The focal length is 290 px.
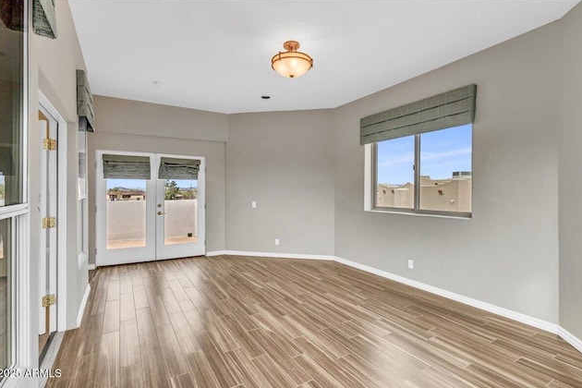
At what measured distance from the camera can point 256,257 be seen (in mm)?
5777

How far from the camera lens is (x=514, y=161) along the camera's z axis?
3.07m

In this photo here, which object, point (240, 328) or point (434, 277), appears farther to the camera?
point (434, 277)

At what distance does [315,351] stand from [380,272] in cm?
248

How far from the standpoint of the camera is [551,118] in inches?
110

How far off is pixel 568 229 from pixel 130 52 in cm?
493

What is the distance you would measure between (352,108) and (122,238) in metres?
4.79

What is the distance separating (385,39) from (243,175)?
3.72 m

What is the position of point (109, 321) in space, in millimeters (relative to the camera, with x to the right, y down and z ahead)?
(-1884, 1319, 2979)

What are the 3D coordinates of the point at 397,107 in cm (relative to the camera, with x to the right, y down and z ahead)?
(161, -130, 433)

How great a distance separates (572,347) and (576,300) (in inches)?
16.3

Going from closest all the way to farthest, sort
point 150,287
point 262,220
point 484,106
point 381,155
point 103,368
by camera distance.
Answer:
point 103,368
point 484,106
point 150,287
point 381,155
point 262,220

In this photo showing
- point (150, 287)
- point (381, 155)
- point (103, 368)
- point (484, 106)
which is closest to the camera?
point (103, 368)

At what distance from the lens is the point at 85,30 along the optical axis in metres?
2.92

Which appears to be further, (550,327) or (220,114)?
(220,114)

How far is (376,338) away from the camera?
2.66m

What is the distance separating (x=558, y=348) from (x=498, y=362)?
2.29 feet

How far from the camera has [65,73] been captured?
2.43 meters

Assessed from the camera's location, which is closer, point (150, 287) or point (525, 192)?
point (525, 192)

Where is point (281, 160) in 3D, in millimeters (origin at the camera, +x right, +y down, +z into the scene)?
(-194, -680, 5795)

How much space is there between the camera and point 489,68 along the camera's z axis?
10.7ft

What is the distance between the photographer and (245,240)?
596 cm

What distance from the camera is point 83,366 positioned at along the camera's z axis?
7.26ft
